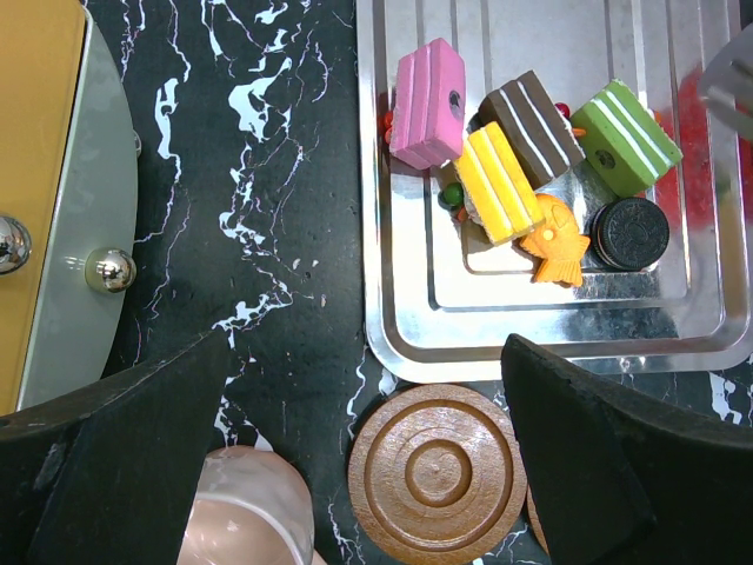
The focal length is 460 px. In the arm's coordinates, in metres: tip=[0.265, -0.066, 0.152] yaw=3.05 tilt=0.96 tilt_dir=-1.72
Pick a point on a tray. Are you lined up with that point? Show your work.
Tray: at (448, 297)
Going straight down, the gripper lands at: (348, 336)
Offset right in the picture: about 0.062 m
Offset up in the picture: about 0.024 m
Picture right, in the arm's axes = (cos(yaw), sin(yaw)) = (cos(3.05), sin(3.05)) = (-0.996, 0.091)
Picture up, in the arm's axes = (-sin(yaw), cos(yaw)) = (-0.091, -0.996)
Move = offset right * picture right + offset up * picture up = 0.062 * (-0.996, 0.091) + 0.024 * (-0.091, -0.996) = (-0.064, -0.018) m
Target = tip + move = (0.265, -0.066) + (-0.064, -0.018) = (0.201, -0.084) m
Length of the move = sqrt((-0.064)^2 + (-0.018)^2) = 0.066 m
Lined up (within 0.02 m)? 0.066 >= 0.02, so no
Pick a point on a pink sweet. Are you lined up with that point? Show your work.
Pink sweet: at (430, 88)
Going straight down, the gripper lands at: (348, 336)
Offset right in the picture: about 0.043 m
Offset up in the picture: about 0.137 m
Picture right, in the arm's axes = (cos(yaw), sin(yaw)) = (cos(3.05), sin(3.05)) = (-0.996, 0.091)
Picture up, in the arm's axes = (-sin(yaw), cos(yaw)) = (-0.091, -0.996)
Move = offset right * picture right + offset up * picture up = 0.043 * (-0.996, 0.091) + 0.137 * (-0.091, -0.996) = (-0.055, -0.133) m
Target = tip + move = (0.265, -0.066) + (-0.055, -0.133) = (0.210, -0.199) m
Length of the move = sqrt((-0.055)^2 + (-0.133)^2) = 0.144 m
Lined up (within 0.02 m)? 0.144 >= 0.02, so no
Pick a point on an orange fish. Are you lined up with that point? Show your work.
Orange fish: at (555, 241)
Going straight down, the gripper lands at: (348, 336)
Offset right in the picture: about 0.125 m
Offset up in the picture: about 0.058 m
Picture right, in the arm's axes = (cos(yaw), sin(yaw)) = (cos(3.05), sin(3.05)) = (-0.996, 0.091)
Picture up, in the arm's axes = (-sin(yaw), cos(yaw)) = (-0.091, -0.996)
Move = offset right * picture right + offset up * picture up = 0.125 * (-0.996, 0.091) + 0.058 * (-0.091, -0.996) = (-0.130, -0.046) m
Target = tip + move = (0.265, -0.066) + (-0.130, -0.046) = (0.135, -0.112) m
Length of the move = sqrt((-0.130)^2 + (-0.046)^2) = 0.138 m
Lined up (within 0.02 m)? 0.138 >= 0.02, so no
